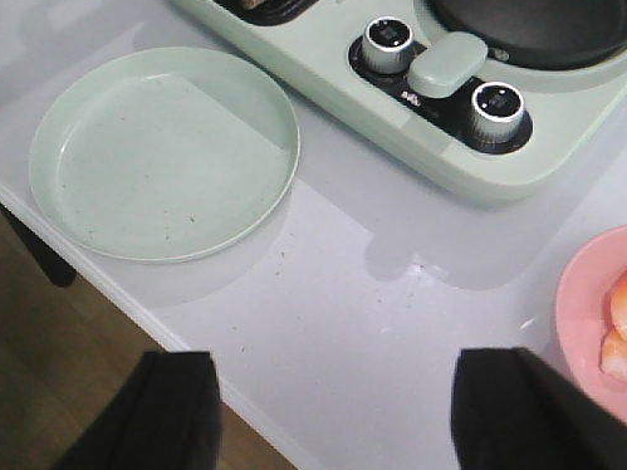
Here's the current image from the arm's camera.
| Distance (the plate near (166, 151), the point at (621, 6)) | 345 mm. |
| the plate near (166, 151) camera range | 453 mm. |
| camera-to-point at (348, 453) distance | 349 mm. |
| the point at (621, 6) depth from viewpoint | 446 mm. |
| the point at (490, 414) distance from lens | 94 mm. |
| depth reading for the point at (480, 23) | 438 mm. |
